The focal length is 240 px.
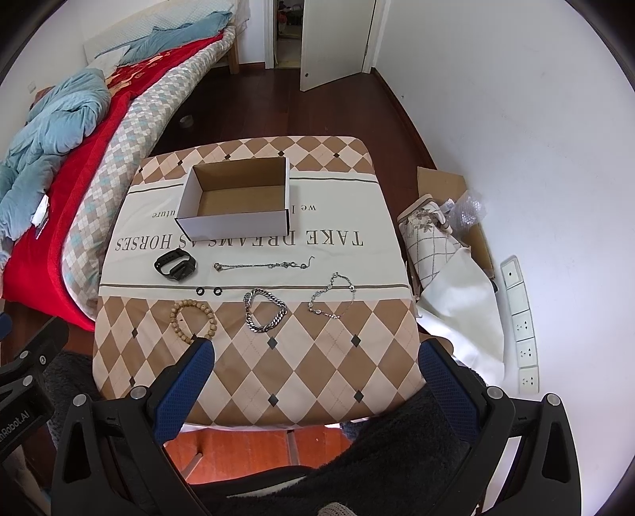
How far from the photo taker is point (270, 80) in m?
1.50

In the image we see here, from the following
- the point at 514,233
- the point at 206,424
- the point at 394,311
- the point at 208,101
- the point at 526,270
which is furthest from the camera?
the point at 208,101

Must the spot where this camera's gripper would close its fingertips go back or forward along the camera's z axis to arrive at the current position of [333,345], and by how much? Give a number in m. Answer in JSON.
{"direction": "forward", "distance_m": 0.216}

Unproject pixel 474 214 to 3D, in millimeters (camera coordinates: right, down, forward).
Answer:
(585, -202, 747)

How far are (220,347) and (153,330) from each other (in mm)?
125

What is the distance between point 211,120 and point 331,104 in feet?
2.60

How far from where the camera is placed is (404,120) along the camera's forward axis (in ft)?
4.26

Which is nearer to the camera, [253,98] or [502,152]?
[502,152]

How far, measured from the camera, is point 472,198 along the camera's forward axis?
0.73 meters

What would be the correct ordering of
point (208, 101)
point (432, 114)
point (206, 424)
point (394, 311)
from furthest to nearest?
point (208, 101) > point (432, 114) > point (394, 311) > point (206, 424)

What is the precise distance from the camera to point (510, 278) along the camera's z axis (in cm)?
62.7

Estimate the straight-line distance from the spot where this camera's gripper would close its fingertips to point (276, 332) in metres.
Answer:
0.23

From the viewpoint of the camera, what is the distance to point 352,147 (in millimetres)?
519

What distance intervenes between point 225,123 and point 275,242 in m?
1.27

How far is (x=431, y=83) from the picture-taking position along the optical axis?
91.4 centimetres

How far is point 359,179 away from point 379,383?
0.39 metres

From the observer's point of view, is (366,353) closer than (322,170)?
Yes

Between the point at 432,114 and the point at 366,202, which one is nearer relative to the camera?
the point at 366,202

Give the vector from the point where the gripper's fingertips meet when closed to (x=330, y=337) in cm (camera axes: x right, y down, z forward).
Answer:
(2.0, 6.2, 22.0)

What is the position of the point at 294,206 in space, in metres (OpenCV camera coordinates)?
(-0.039, -0.117, 0.438)

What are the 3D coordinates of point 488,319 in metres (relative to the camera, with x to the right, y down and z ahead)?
(0.537, 0.154, 0.613)

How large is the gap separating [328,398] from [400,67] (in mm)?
1900

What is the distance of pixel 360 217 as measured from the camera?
0.44 metres

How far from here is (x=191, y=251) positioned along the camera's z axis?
1.273ft

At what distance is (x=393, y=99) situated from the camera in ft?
4.60

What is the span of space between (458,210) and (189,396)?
0.96 meters

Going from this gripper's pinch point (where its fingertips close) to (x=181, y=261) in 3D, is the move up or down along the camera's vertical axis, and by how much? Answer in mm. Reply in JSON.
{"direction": "up", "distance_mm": 49}
